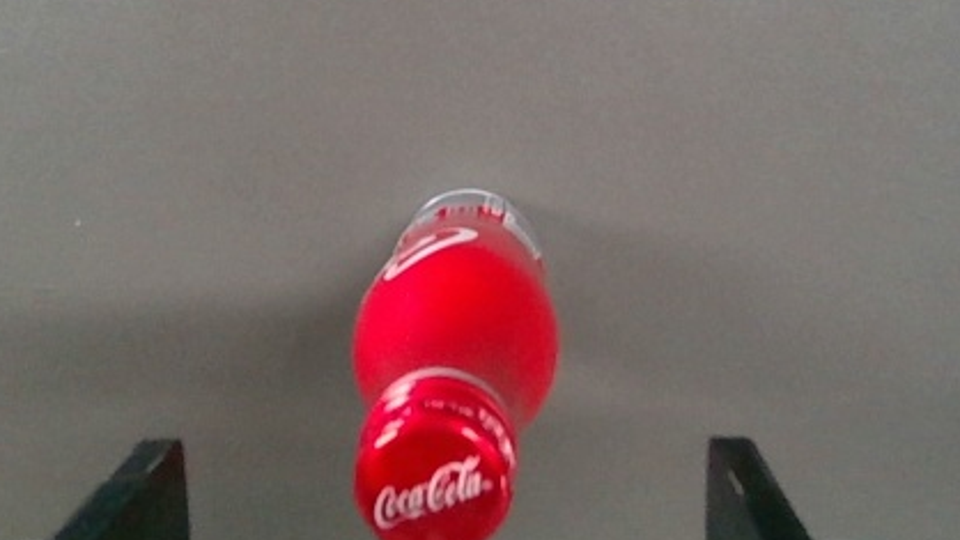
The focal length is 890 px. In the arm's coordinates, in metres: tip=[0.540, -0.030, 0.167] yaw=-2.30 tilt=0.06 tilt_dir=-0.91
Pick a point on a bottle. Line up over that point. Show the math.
Bottle: pixel (453, 327)
Spot straight below the gripper: (437, 454)
Gap right in the image: about 0.002 m
Gap up in the image: about 0.016 m
Image right, in the arm's axes = (cos(yaw), sin(yaw)) = (cos(-2.30), sin(-2.30)) = (-0.666, -0.746)
Image up, in the arm's axes = (-sin(yaw), cos(yaw)) = (0.746, -0.666)
Move = gap right * image right + gap up * image up = 0.002 * (-0.666, -0.746) + 0.016 * (0.746, -0.666) = (0.011, -0.012) m
New position = tip + move = (0.540, -0.030) + (0.011, -0.012) = (0.551, -0.042) m
Distance to move = sqrt(0.011^2 + (-0.012)^2) = 0.016 m
Lined up to begin with (within 0.02 m)? 0.016 < 0.02, so yes
